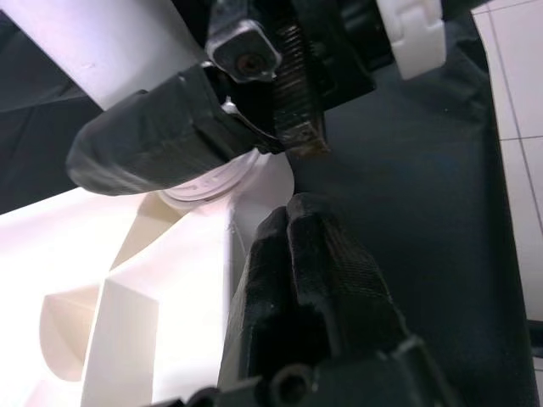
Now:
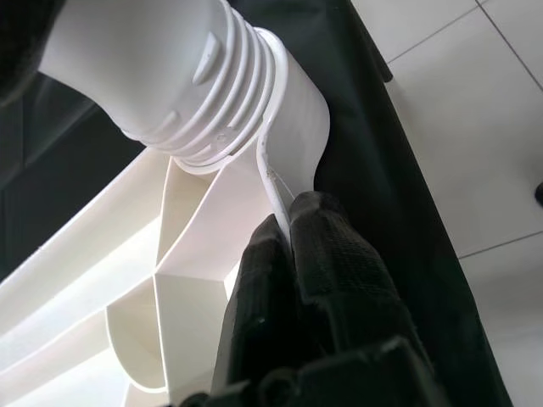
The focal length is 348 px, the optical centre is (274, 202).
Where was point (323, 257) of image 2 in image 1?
on the gripper
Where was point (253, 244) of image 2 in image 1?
on the gripper
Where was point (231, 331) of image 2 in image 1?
on the gripper
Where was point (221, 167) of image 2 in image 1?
moved
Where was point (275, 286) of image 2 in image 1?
on the gripper
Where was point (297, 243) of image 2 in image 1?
on the gripper
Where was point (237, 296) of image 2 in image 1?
on the gripper
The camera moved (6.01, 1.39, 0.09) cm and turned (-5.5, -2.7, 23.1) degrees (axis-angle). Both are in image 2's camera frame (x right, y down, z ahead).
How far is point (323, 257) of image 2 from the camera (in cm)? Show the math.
Match in image 1: it moves with the camera, so can't triangulate
Depth: about 6.2 cm
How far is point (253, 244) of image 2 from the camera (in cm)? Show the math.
Match in image 1: it moves with the camera, so can't triangulate
Depth: about 8.3 cm
